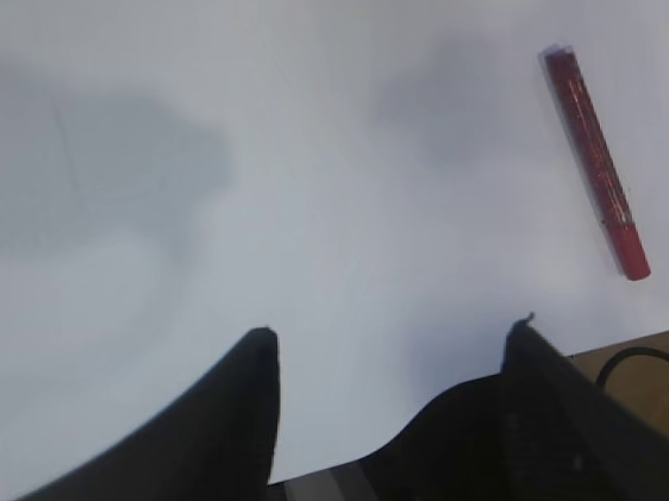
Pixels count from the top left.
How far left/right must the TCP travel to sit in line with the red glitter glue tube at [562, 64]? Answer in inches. Right: 3.6 in
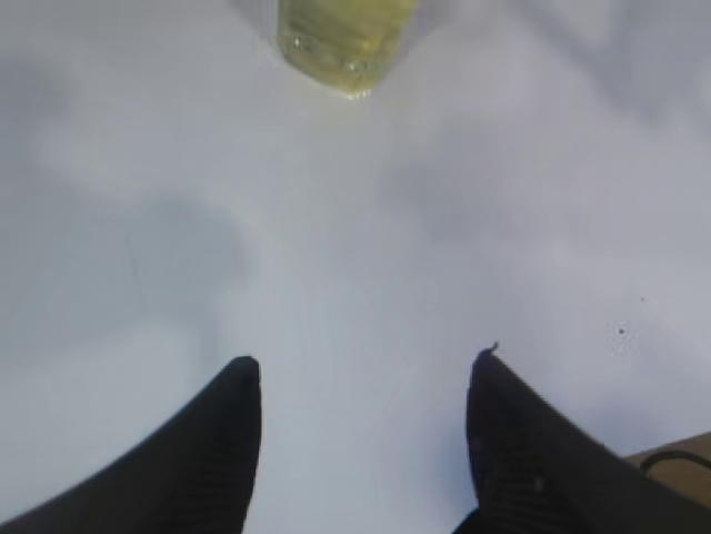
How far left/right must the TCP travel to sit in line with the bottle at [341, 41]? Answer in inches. Left: 0.4 in
